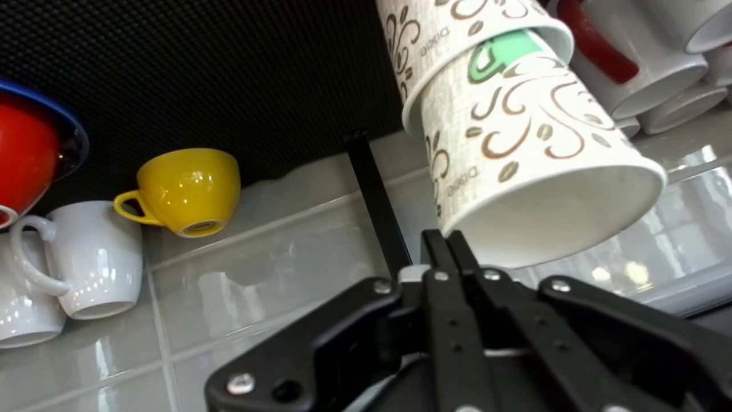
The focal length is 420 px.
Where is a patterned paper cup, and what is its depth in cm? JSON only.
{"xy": [540, 209], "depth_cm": 19.3}
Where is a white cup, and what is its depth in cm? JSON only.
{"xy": [92, 239], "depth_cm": 40.3}
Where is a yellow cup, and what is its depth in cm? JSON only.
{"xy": [189, 183], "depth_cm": 37.7}
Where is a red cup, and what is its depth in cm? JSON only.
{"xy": [29, 138], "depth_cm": 25.0}
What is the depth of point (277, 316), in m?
0.451
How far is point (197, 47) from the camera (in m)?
0.273
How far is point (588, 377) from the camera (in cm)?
7.7
